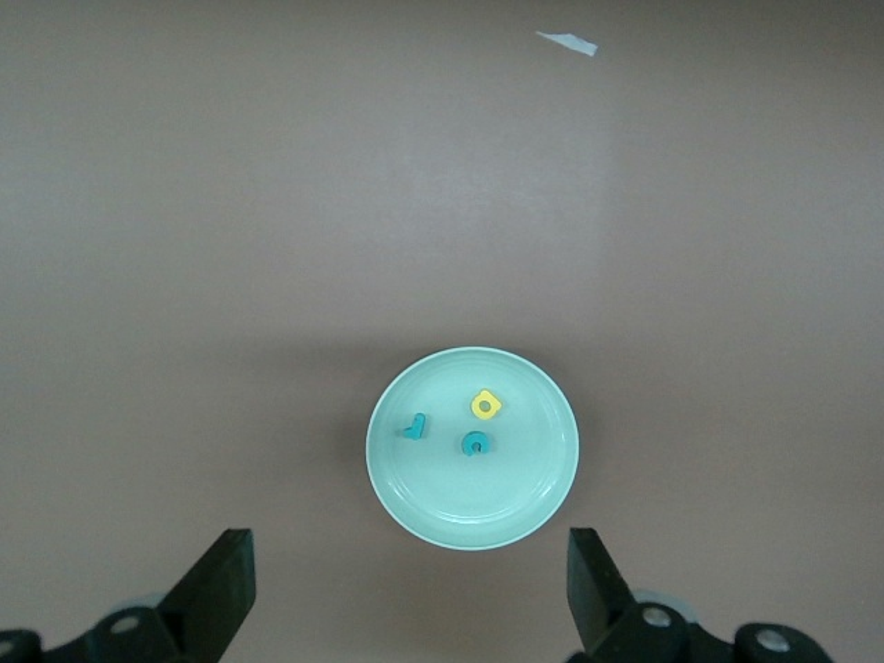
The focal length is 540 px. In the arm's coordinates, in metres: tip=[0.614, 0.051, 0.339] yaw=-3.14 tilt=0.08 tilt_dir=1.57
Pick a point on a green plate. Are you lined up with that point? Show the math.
Green plate: at (462, 493)
Going straight down, the gripper lands at: (435, 340)
Offset right in the picture ≈ 0.023 m
Offset up in the picture ≈ -0.151 m
Picture right, in the arm's axes = (cos(yaw), sin(yaw)) = (cos(-3.14), sin(-3.14)) = (-1.000, -0.002)
Picture up, in the arm's axes = (-sin(yaw), cos(yaw)) = (0.002, -1.000)
Move = offset right × picture right + offset up × picture up = 0.023 × (-1.000, -0.002) + (-0.151) × (0.002, -1.000) = (-0.023, 0.151) m
New position = tip + move = (0.614, 0.051) + (-0.023, 0.151) = (0.591, 0.202) m
Length of the move = √((-0.023)² + 0.151²) = 0.153 m
Lined up (within 0.02 m)? 0.153 ≥ 0.02, so no
